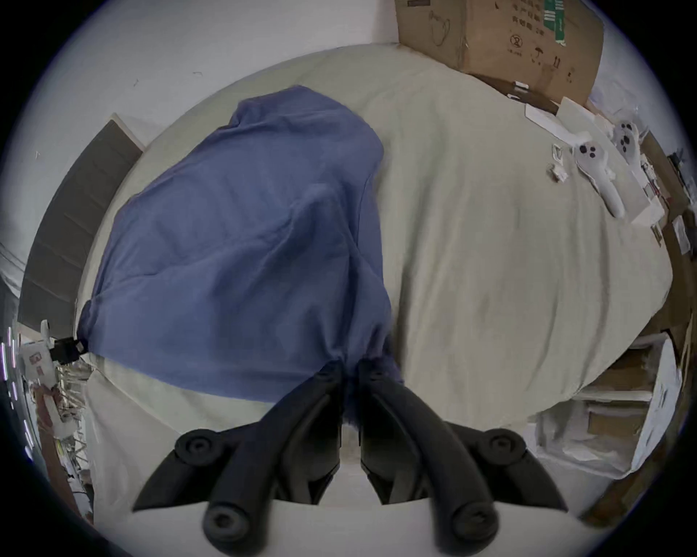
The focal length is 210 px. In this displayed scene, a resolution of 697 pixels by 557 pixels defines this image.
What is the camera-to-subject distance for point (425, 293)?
0.398ft

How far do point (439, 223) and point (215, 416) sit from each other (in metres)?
0.228

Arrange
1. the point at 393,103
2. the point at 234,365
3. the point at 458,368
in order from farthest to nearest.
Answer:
the point at 393,103
the point at 234,365
the point at 458,368

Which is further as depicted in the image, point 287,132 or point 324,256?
point 287,132

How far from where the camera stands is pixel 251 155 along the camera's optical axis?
187 mm

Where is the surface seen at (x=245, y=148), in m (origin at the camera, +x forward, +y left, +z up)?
(0.192, 0.121, 0.154)

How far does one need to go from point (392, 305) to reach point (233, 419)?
5.65 inches

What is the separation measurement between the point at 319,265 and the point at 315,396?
3.48 inches

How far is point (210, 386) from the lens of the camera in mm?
125

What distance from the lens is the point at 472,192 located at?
0.143m

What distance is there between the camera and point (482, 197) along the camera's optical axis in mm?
140

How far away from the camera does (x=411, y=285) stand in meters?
0.125

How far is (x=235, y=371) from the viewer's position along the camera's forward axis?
12.6 cm

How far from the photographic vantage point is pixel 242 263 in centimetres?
14.8

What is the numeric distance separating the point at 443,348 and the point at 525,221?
0.427 feet

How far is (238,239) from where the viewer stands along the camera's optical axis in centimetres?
15.4

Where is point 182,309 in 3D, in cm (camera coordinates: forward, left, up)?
(14.3, 14.8, -2.7)

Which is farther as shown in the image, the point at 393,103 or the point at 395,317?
the point at 393,103

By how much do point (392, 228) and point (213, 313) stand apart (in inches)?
5.98

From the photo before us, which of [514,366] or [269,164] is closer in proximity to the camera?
[514,366]

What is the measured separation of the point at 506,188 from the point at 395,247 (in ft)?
0.423

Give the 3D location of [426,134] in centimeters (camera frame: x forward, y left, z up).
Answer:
(17.6, -8.3, 15.5)

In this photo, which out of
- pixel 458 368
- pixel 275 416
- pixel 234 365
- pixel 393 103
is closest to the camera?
pixel 275 416
